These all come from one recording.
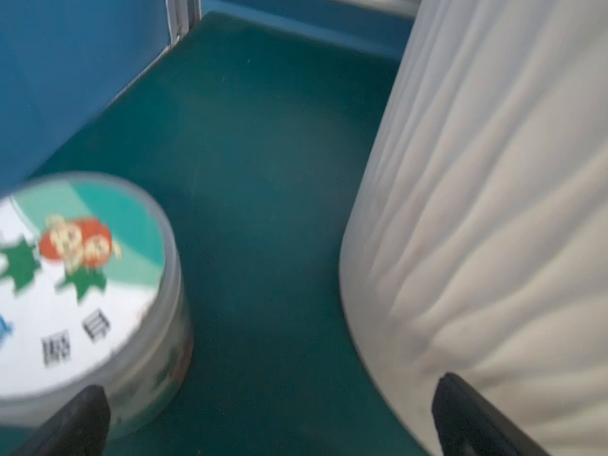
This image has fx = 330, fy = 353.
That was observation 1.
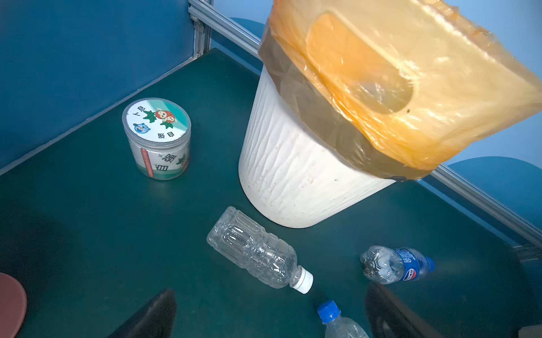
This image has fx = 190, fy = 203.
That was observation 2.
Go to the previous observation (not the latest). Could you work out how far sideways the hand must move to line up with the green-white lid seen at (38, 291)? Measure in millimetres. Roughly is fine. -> 69 to the left
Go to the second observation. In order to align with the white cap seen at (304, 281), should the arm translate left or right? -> right
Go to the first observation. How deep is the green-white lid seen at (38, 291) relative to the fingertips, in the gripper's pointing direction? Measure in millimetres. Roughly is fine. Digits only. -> 14
